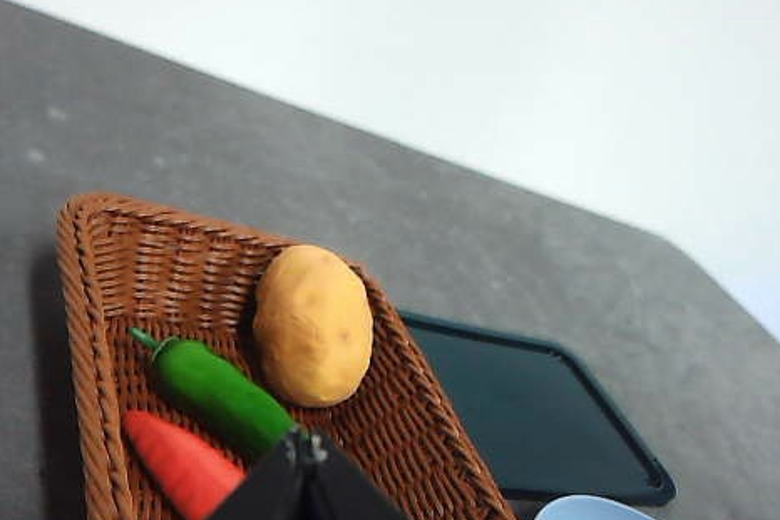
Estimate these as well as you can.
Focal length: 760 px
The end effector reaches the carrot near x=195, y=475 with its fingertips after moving 1.8 inches left, 4.1 inches down and 6.0 inches forward.
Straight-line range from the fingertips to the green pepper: 9.0 inches.
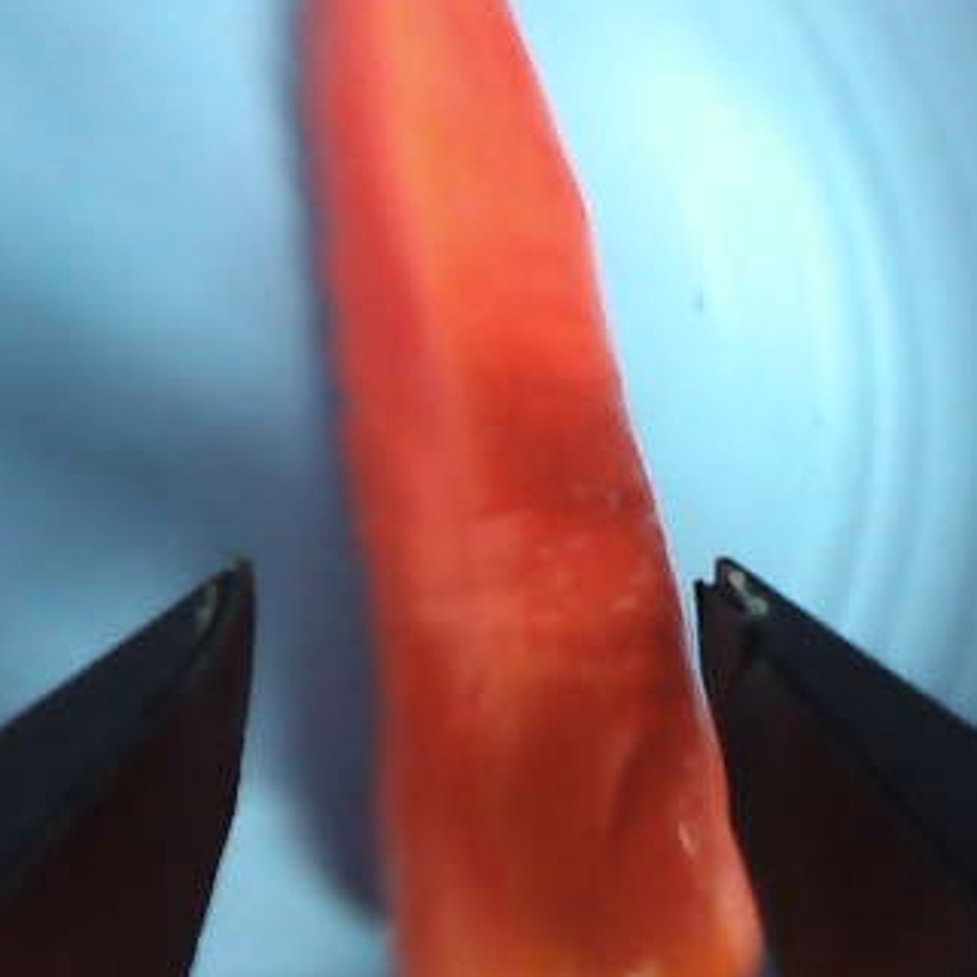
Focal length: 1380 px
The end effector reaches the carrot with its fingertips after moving 0.4 inches right, 2.5 inches down and 1.4 inches forward.
